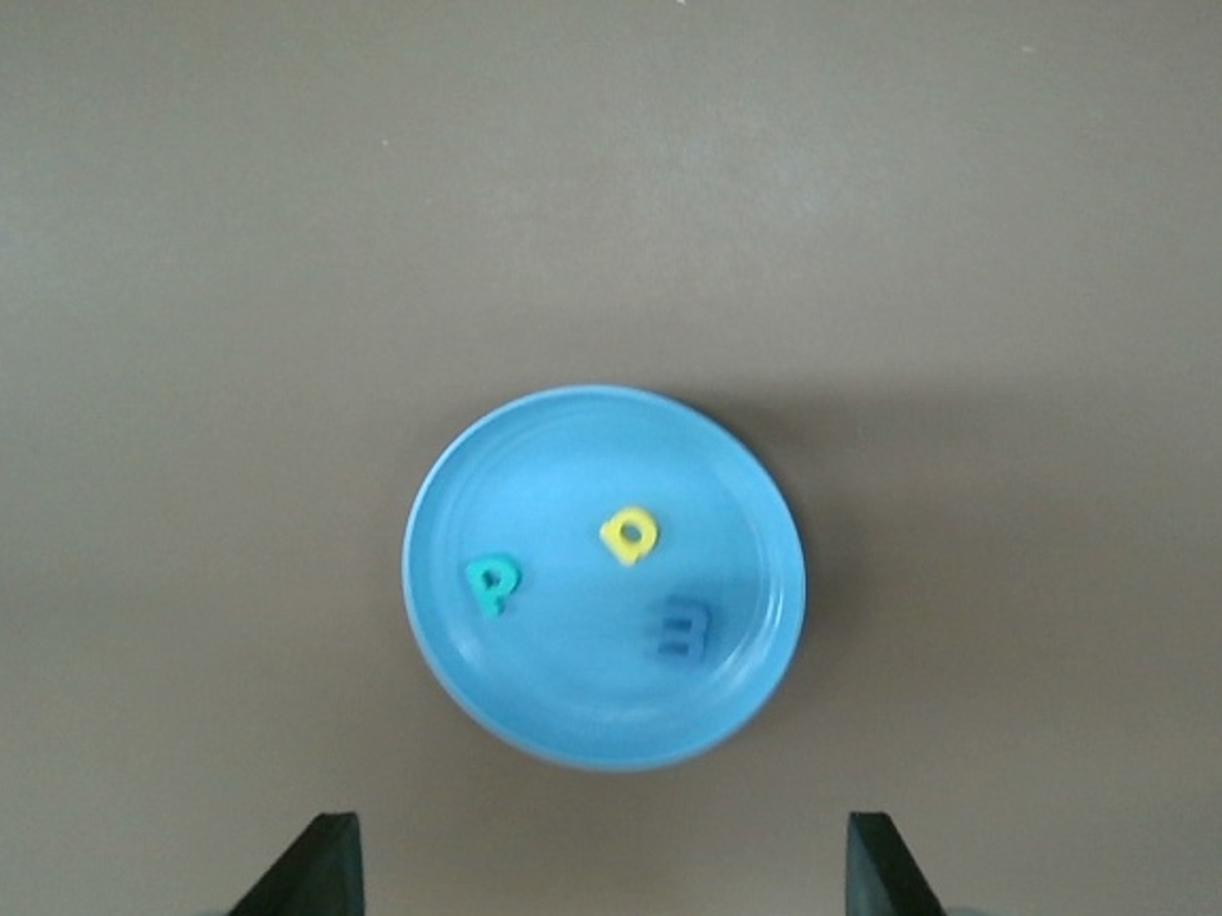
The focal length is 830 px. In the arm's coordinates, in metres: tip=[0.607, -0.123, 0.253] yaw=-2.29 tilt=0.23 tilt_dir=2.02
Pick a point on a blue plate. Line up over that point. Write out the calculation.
Blue plate: pixel (598, 659)
Where the gripper would land: (685, 491)
Error right in the picture: about -0.046 m
Error up in the picture: about -0.091 m
Picture right, in the arm's axes = (cos(yaw), sin(yaw)) = (cos(-2.29), sin(-2.29)) = (-0.659, -0.752)
Picture up, in the arm's axes = (-sin(yaw), cos(yaw)) = (0.752, -0.659)
Move = error right * picture right + error up * picture up = -0.046 * (-0.659, -0.752) + (-0.091) * (0.752, -0.659) = (-0.038, 0.095) m
Goal = tip + move = (0.607, -0.123) + (-0.038, 0.095) = (0.569, -0.028) m
Length of the move = sqrt((-0.038)^2 + 0.095^2) = 0.102 m
Lined up before the move (within 0.02 m)? 0.102 >= 0.02, so no
